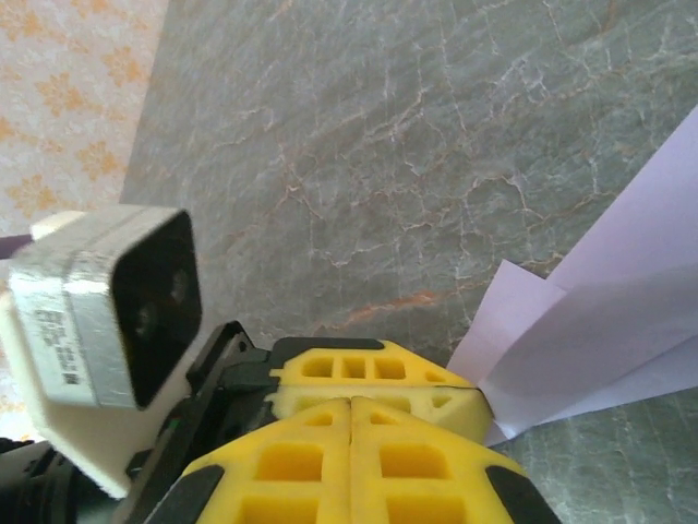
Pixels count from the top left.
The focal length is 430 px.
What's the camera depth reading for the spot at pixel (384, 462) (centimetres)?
7.1cm from the camera.
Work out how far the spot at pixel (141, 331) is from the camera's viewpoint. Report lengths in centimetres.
Close to 10.4cm.
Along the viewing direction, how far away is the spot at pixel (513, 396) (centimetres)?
Approximately 13.5cm.
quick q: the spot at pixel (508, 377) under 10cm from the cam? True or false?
False
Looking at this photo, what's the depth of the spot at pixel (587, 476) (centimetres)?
Roughly 12.0cm.
